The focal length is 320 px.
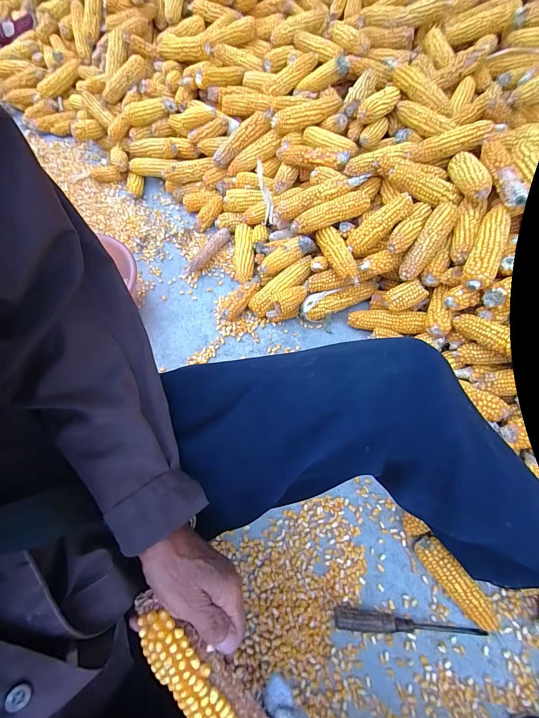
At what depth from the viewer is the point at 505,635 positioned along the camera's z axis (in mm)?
488

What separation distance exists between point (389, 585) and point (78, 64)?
5.456 ft

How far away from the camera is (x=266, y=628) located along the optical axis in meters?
0.507

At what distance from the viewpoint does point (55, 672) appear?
188 millimetres

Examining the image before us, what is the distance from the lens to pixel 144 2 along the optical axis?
39.38 inches

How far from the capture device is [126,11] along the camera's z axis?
39.21 inches

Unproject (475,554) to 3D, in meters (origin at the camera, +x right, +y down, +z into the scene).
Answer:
(0.292, 0.277, 0.459)

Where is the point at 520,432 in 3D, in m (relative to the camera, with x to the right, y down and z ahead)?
(0.423, 0.123, 0.545)

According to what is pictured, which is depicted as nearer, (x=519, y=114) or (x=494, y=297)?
(x=494, y=297)

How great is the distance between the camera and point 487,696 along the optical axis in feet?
1.510

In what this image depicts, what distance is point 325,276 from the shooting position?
28.19 inches

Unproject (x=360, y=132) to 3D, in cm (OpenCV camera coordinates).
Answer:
(22.3, -55.7, 79.4)

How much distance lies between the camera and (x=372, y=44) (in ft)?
3.036

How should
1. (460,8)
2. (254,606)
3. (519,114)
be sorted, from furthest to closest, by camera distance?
(460,8) > (519,114) > (254,606)

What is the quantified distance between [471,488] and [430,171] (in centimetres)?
69.1

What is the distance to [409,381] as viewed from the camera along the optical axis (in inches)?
10.98

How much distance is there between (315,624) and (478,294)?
62.8cm

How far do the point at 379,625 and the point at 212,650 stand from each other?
0.368 m

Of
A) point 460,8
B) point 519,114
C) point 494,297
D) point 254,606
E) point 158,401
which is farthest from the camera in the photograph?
point 460,8

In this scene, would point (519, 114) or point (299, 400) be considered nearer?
point (299, 400)

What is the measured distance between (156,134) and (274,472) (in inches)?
42.39

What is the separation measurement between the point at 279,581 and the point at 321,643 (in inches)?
3.91

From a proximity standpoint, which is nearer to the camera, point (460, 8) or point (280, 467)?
point (280, 467)
